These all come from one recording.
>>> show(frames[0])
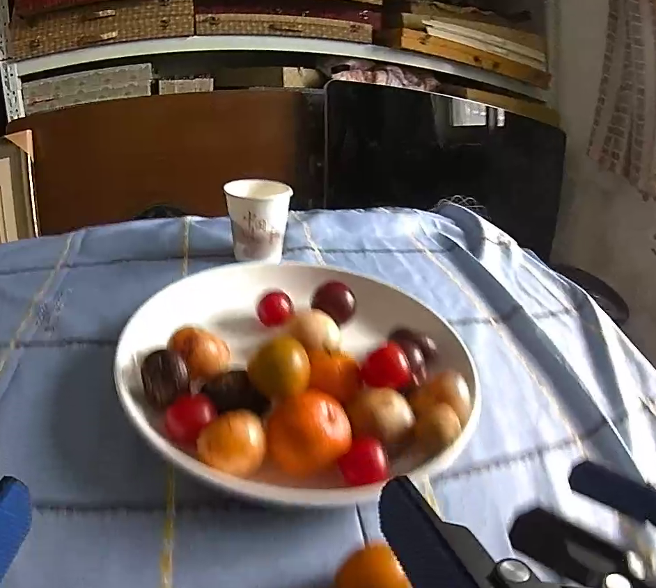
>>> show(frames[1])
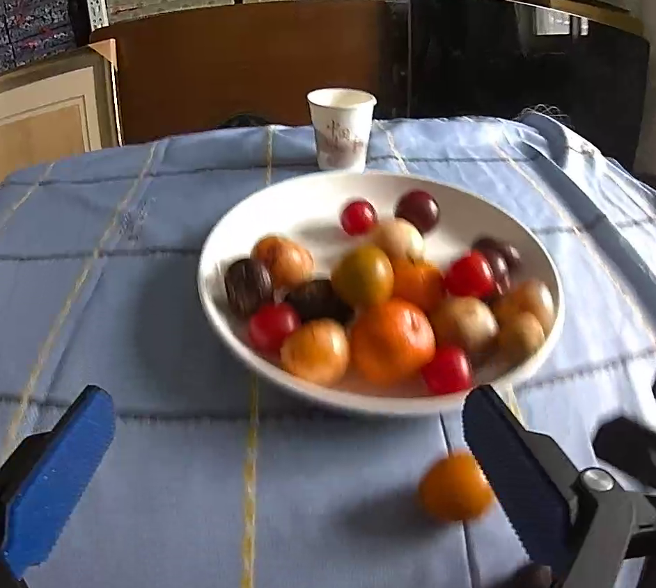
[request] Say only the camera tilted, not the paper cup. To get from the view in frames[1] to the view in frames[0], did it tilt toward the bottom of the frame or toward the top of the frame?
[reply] toward the top of the frame
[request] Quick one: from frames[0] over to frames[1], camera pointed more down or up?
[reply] down
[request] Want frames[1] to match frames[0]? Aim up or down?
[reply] up
